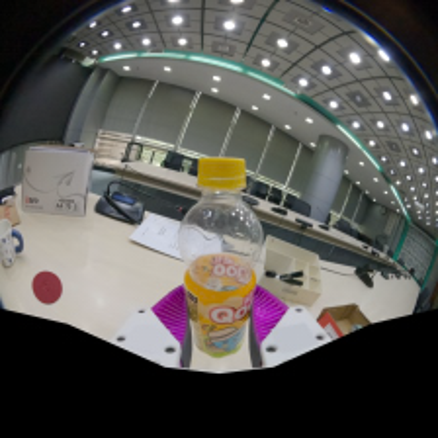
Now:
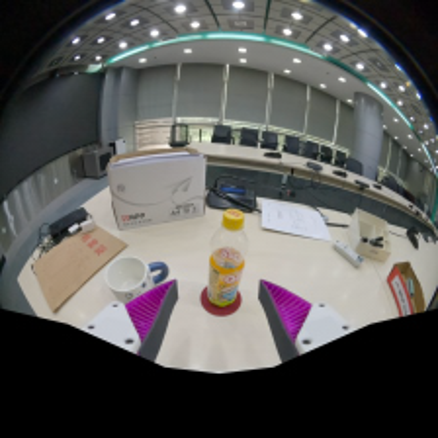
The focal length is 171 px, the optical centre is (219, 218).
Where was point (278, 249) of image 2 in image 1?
[133, 264]
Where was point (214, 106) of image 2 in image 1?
[173, 132]
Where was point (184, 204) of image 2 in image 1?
[67, 198]
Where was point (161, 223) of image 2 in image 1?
[48, 214]
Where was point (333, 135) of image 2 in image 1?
[287, 178]
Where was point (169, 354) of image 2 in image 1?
out of view
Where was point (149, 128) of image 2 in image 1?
[110, 140]
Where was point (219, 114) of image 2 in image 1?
[176, 141]
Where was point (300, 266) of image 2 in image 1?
[148, 289]
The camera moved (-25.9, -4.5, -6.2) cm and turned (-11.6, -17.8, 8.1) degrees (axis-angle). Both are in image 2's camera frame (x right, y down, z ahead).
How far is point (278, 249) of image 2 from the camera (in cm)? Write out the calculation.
Match in image 1: (133, 264)
Lens distortion: too large to triangulate
Depth by eye: about 50.5 cm
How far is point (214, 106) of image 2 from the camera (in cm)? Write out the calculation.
Match in image 1: (173, 132)
Lens distortion: too large to triangulate
Depth by eye: about 419.5 cm
